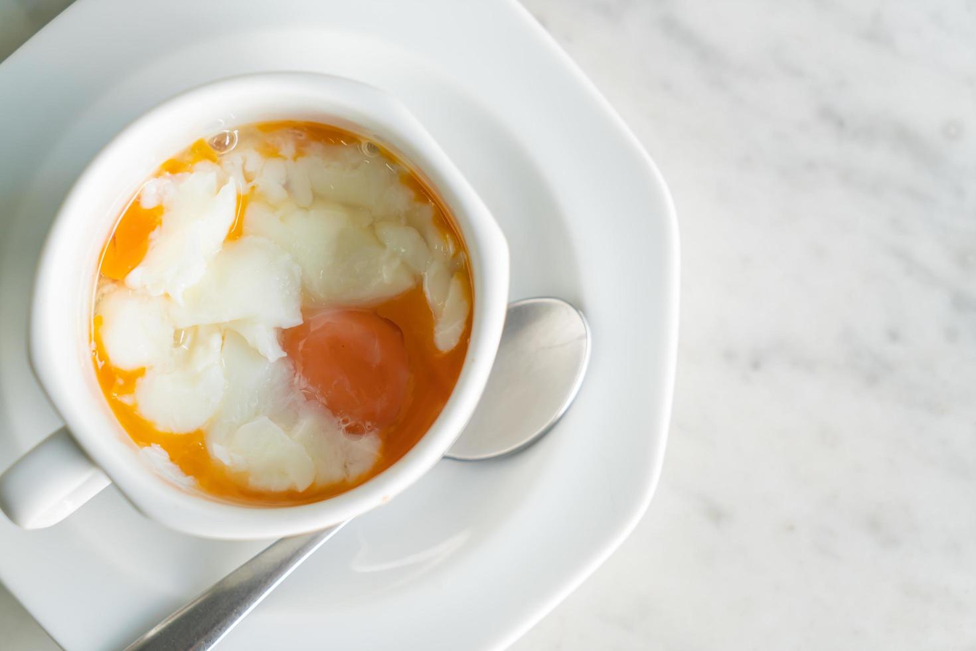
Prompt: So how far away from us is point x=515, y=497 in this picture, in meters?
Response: About 0.232 m

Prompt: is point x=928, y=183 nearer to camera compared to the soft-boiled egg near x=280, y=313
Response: No

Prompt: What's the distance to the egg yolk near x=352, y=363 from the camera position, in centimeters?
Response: About 22.8 cm

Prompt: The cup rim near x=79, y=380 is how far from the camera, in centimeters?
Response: About 20.5 cm

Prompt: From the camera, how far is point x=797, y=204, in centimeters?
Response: About 27.0 cm

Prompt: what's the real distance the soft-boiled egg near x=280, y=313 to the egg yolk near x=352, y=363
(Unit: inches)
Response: About 0.7 in

